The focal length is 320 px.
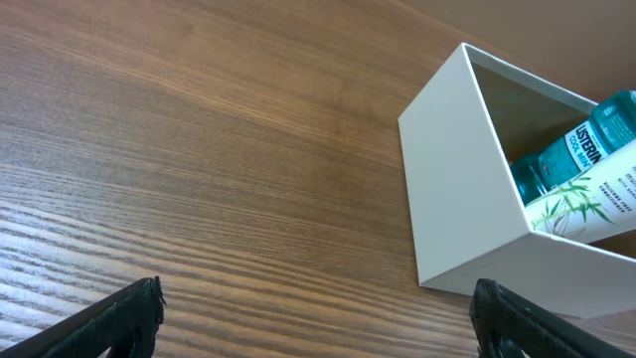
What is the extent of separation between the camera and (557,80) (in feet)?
2.087

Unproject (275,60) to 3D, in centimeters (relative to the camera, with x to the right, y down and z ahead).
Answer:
(-4.5, -12.5, 33.6)

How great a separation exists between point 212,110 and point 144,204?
0.324ft

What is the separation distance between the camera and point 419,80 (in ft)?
1.394

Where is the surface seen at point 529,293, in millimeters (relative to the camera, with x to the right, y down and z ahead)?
(162, 88, 246)

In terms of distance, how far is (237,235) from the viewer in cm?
21.7

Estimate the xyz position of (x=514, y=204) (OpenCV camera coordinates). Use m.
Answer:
(0.111, 0.014, 0.182)

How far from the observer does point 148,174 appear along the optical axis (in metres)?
0.217

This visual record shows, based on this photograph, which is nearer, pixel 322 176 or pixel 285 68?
pixel 322 176

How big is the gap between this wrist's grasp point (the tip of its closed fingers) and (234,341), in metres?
0.115

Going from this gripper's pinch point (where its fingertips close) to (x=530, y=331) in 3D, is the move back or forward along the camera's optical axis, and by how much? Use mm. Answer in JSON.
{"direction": "back", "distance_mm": 26}

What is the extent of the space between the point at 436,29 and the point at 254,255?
0.508 m

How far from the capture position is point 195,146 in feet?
0.795

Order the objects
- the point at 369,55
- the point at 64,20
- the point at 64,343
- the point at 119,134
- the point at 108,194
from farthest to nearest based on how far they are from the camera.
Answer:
the point at 369,55, the point at 64,20, the point at 119,134, the point at 108,194, the point at 64,343

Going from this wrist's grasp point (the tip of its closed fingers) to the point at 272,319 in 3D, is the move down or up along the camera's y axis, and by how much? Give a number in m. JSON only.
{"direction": "down", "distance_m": 0.052}

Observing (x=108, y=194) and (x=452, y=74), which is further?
(x=452, y=74)

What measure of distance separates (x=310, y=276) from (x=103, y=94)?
202 mm

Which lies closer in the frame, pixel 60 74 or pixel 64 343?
pixel 64 343

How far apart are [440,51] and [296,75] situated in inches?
11.23

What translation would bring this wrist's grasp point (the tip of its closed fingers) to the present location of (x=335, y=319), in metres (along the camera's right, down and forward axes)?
(0.012, 0.058, 0.116)

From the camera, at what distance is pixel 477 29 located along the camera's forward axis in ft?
1.929

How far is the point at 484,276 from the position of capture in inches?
8.78

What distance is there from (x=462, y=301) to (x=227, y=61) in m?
0.297

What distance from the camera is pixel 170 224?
8.05 inches

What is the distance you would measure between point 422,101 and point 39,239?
1.018 feet

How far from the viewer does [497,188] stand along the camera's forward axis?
197mm

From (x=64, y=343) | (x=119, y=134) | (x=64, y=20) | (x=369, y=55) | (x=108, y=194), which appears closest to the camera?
(x=64, y=343)
